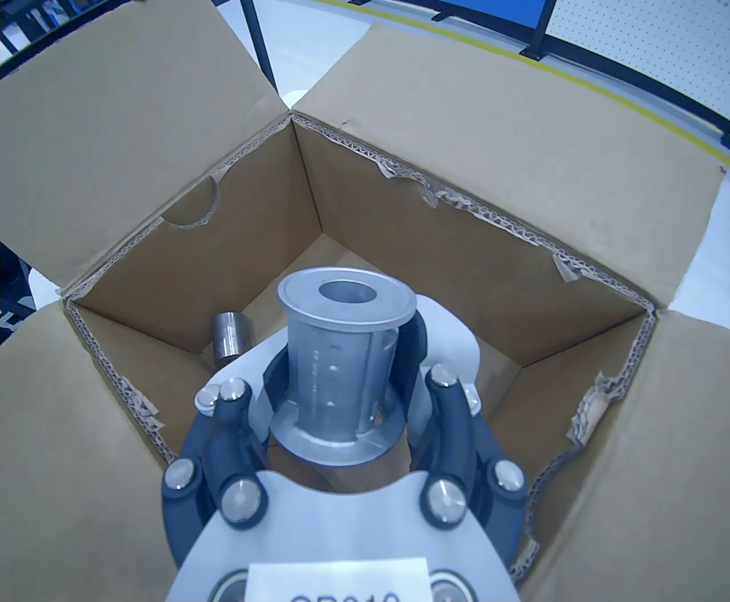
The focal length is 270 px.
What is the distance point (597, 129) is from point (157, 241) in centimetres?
33.6

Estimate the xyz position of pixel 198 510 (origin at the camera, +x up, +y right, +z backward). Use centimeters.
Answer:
(-4.8, -3.6, -6.1)

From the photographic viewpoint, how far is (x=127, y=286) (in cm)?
20.4

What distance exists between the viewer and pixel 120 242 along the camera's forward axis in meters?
0.19

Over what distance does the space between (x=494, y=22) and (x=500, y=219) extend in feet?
8.42

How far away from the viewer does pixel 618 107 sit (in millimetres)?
179

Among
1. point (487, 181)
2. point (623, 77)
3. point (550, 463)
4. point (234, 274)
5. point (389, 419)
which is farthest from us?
point (623, 77)

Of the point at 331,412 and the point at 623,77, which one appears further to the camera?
the point at 623,77

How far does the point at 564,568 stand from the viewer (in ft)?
0.32

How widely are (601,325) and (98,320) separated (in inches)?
13.55

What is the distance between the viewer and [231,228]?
24.8 centimetres

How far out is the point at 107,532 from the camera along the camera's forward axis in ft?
0.38

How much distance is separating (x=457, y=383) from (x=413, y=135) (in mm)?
199

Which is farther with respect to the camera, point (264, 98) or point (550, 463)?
point (264, 98)

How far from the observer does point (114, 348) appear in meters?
0.18

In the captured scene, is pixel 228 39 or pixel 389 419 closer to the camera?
pixel 389 419

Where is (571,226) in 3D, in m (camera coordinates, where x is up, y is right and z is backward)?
(0.047, 0.135, -0.164)

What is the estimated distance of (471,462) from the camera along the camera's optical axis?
0.210 ft

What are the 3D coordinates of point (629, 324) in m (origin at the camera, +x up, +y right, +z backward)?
(-0.013, 0.159, -0.150)

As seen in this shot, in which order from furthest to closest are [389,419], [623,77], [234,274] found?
[623,77] → [234,274] → [389,419]

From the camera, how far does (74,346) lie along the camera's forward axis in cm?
16.1

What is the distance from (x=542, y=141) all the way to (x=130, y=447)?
1.034 ft

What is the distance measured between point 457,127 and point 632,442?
0.719 feet
